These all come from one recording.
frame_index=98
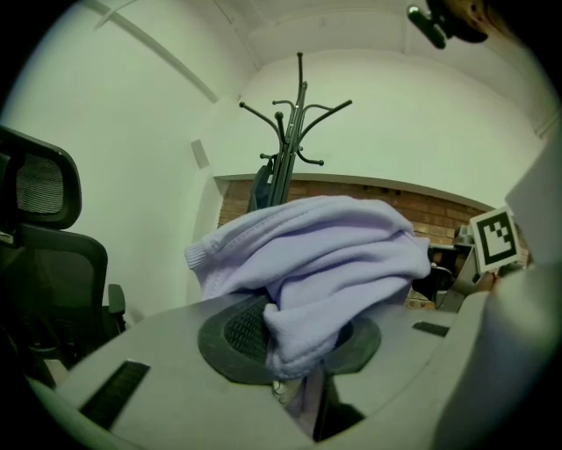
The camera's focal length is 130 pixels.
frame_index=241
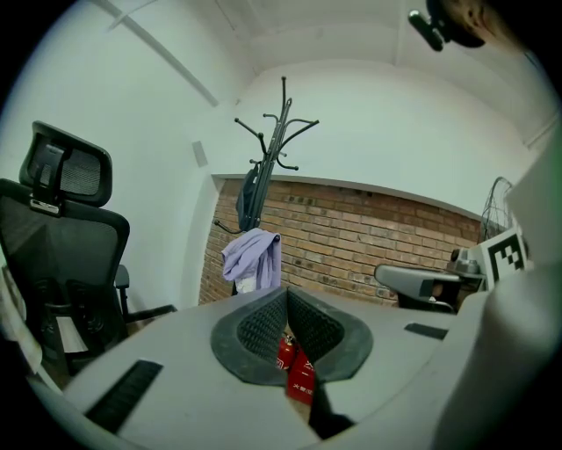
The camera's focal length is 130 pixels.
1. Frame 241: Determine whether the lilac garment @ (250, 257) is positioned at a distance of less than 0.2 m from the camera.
No
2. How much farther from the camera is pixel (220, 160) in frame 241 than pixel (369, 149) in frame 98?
0.502 m
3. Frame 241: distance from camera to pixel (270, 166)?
0.506 m
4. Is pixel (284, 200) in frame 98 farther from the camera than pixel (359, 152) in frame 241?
No
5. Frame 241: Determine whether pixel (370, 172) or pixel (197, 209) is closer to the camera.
Pixel (370, 172)
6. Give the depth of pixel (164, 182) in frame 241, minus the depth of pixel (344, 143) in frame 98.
0.228 m
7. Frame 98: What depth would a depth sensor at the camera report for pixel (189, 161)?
0.864 m
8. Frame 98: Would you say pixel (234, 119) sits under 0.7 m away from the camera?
No
